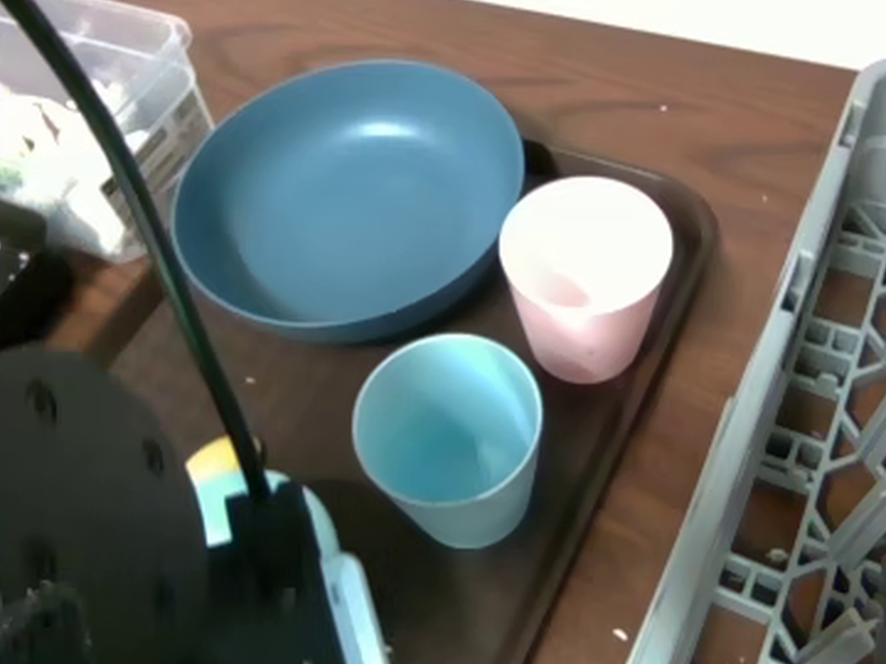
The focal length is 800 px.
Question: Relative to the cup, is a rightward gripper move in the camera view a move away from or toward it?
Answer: toward

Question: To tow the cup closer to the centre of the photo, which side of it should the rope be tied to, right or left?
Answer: left

